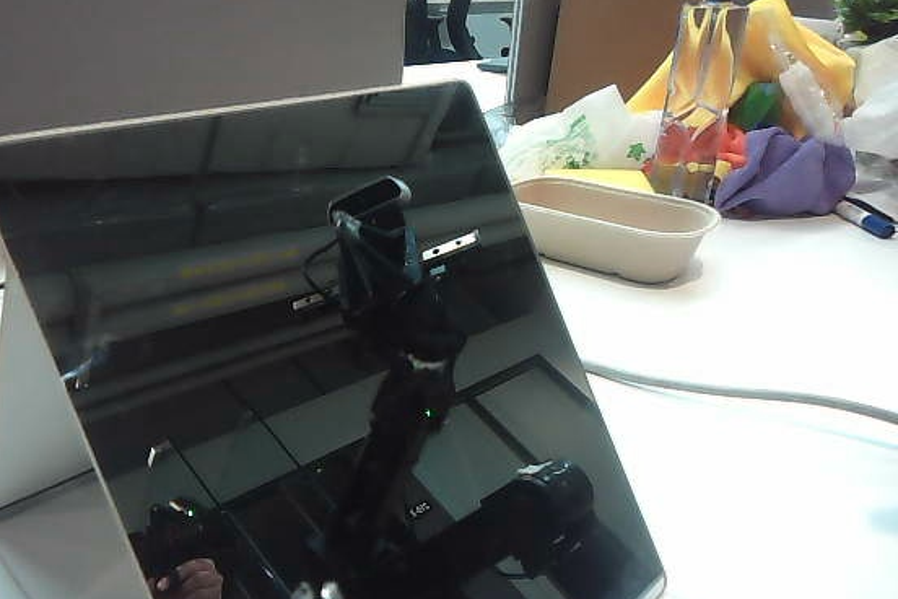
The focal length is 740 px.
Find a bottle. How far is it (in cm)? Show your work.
Pixel: (711, 30)
Opposite edges: (669, 77), (728, 89)
Apparent size = √((728 - 669)² + (89 - 77)²) = 60 px
Actual size ≈ 5.6 cm
Depth = focal length · actual size / apparent size = 740 · 5.6 / 60 = 69.1 cm
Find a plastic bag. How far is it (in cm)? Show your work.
Pixel: (596, 134)
Opposite edges: (506, 140), (658, 122)
Apparent size = √((658 - 506)² + (140 - 122)²) = 153 px
Actual size ≈ 16.2 cm
Depth = focal length · actual size / apparent size = 740 · 16.2 / 153 = 78.4 cm
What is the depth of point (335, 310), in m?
0.267
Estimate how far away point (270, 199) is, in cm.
26.3
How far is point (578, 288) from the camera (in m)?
0.598
